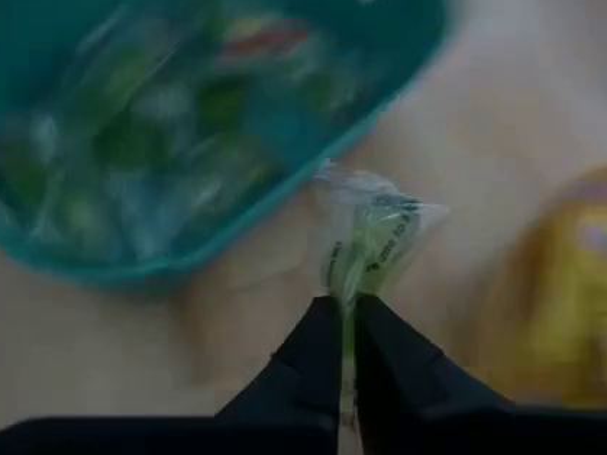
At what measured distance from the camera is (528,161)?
193mm

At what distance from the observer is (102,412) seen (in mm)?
131

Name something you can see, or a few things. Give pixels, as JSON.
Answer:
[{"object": "pale green wrapped candy", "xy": [371, 234]}]

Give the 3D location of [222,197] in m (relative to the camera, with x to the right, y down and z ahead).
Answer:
(-0.027, -0.010, 0.157)

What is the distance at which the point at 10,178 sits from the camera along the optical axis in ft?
0.492

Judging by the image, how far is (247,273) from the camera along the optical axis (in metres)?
0.154

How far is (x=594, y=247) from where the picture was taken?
0.402ft

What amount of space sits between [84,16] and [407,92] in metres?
0.127

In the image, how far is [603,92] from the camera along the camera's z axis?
0.216 metres

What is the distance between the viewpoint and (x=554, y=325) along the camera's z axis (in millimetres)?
115

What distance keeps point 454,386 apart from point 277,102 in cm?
13.3

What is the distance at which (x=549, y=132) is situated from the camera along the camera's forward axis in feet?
0.660

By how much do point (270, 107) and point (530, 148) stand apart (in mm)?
108

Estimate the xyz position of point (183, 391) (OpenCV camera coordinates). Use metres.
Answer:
(-0.035, 0.048, 0.137)

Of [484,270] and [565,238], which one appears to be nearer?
[565,238]

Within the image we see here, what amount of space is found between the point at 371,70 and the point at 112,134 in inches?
3.91

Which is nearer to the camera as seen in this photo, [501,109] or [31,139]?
[31,139]
